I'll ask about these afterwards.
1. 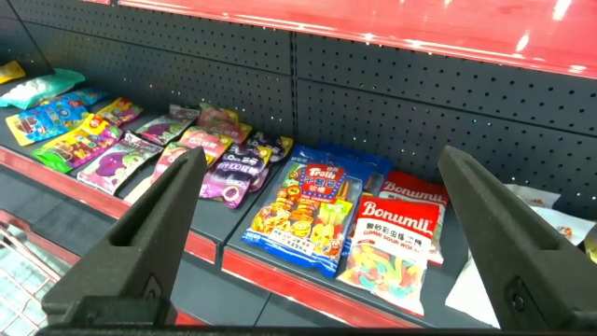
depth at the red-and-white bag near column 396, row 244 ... 18.6 inches
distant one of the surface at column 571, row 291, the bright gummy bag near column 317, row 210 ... the bright gummy bag near column 317, row 210
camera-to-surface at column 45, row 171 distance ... 26.2 inches
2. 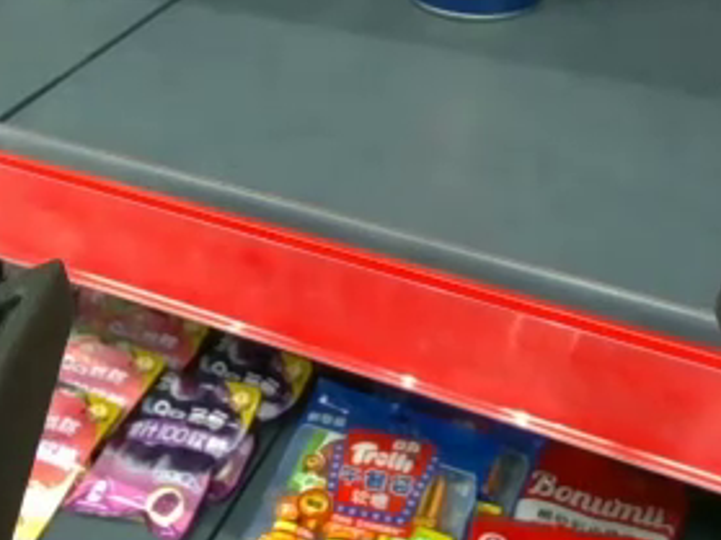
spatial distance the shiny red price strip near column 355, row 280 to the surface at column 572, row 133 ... 4.5 inches
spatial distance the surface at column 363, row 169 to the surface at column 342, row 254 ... 1.7 inches
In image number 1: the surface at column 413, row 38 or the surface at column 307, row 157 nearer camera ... the surface at column 413, row 38
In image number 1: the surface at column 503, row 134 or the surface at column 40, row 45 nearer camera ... the surface at column 503, row 134
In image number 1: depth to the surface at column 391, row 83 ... 20.8 inches
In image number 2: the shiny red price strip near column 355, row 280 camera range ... 10.5 inches
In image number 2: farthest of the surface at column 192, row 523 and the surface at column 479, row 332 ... the surface at column 192, row 523
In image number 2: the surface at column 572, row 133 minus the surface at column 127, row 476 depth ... -13.7 inches
